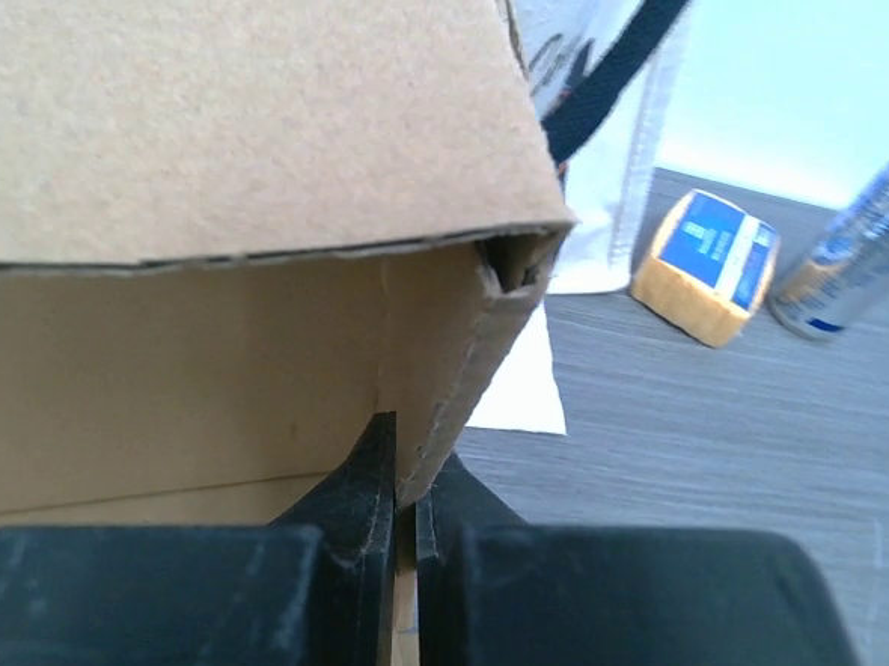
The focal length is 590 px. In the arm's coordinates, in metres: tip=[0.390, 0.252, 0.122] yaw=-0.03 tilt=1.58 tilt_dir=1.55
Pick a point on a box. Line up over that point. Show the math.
Box: pixel (235, 226)
Spot straight below the gripper: (356, 582)
Gap right in the image ~ -0.032 m
Gap up in the image ~ -0.037 m (as if seen from straight overhead; perspective puts the point's pixel above the landing spot)
Image right, in the arm's axes = (cos(yaw), sin(yaw)) = (cos(-0.03), sin(-0.03)) = (1.000, -0.030)
Image up, in the arm's axes = (-sin(yaw), cos(yaw)) = (0.030, 1.000)
Move = gap right * image right + gap up * image up = -0.032 * (1.000, -0.030) + (-0.037) * (0.030, 1.000) = (-0.033, -0.036) m
Goal = tip + move = (0.390, 0.252) + (-0.033, -0.036) = (0.357, 0.216) m
Length of the move = sqrt((-0.033)**2 + (-0.036)**2) = 0.049 m
Lined up already (within 0.02 m)? 0.049 >= 0.02, so no
